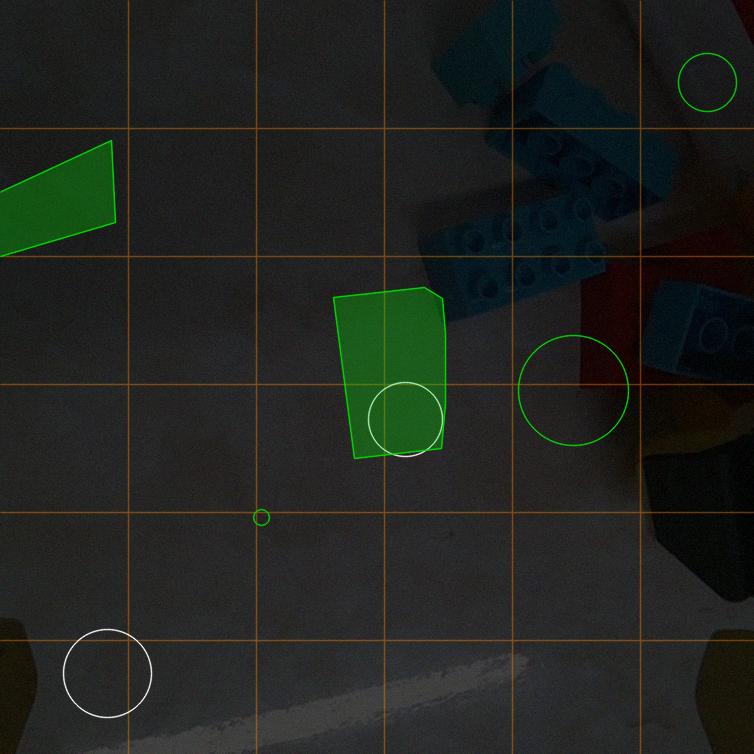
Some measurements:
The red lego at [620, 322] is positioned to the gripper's right.
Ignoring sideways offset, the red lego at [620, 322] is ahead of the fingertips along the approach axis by 18 cm.
